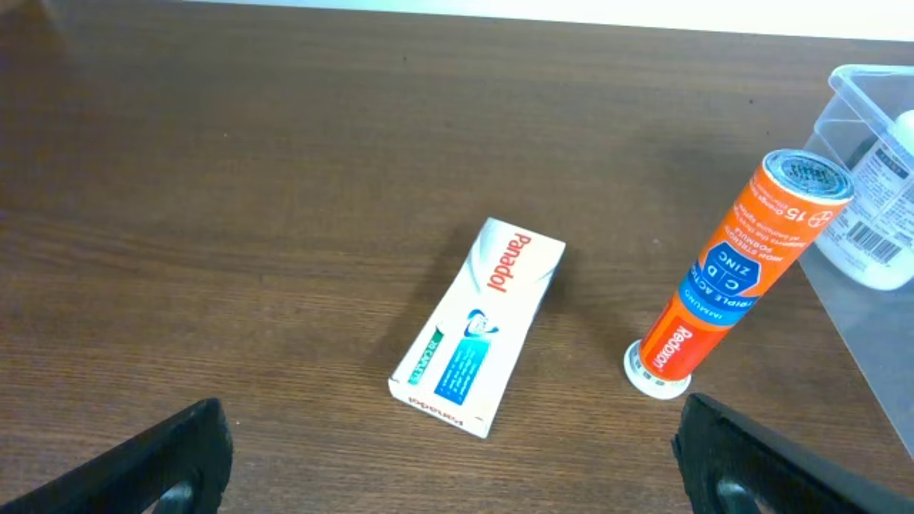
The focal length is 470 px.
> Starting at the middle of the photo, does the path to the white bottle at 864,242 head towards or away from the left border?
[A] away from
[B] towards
[A] away from
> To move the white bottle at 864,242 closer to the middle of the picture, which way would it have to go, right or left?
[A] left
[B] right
[A] left
